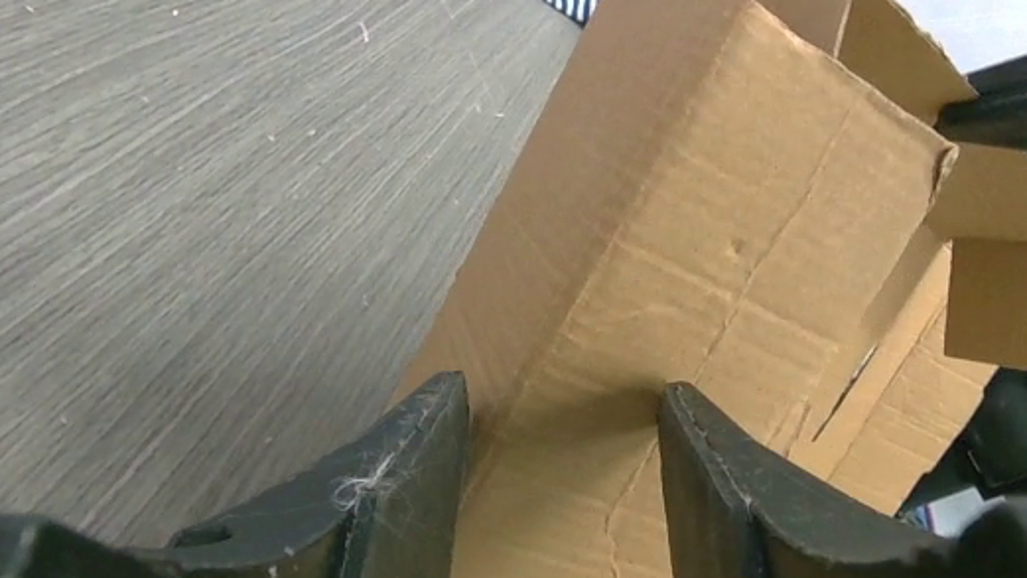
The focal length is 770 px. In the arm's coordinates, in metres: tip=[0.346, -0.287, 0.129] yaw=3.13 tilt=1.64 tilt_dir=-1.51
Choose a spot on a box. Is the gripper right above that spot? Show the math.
Box: pixel (734, 202)
Going straight down, the gripper lands at: (554, 383)
Gap right in the image: about 0.002 m
Gap up in the image: about 0.017 m
Image right, in the arm's axes = (cos(yaw), sin(yaw)) = (cos(3.13), sin(3.13)) = (-1.000, 0.012)
Image up, in the arm's axes = (-sin(yaw), cos(yaw)) = (-0.012, -1.000)
Move = gap right * image right + gap up * image up = 0.002 * (-1.000, 0.012) + 0.017 * (-0.012, -1.000) = (-0.002, -0.017) m
New position = tip + move = (0.346, -0.287) + (-0.002, -0.017) = (0.344, -0.304) m
Distance to move = sqrt((-0.002)^2 + (-0.017)^2) = 0.017 m
Lined up (within 0.02 m)? 0.017 < 0.02, so yes
